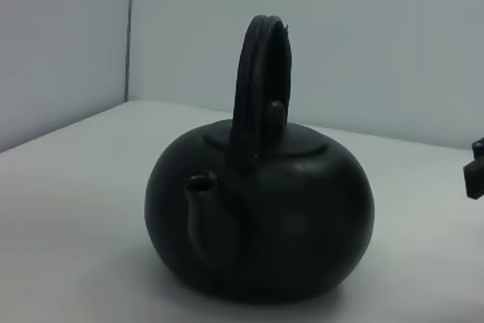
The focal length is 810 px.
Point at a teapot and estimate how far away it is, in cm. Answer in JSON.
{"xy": [262, 210], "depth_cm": 42.2}
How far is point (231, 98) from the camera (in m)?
0.90
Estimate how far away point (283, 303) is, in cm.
46.6
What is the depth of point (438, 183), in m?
0.70
